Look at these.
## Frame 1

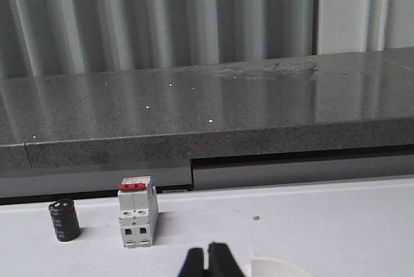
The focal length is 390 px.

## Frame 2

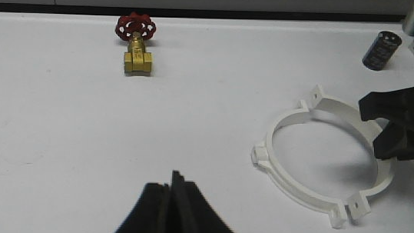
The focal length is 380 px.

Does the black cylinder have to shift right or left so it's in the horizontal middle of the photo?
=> Left
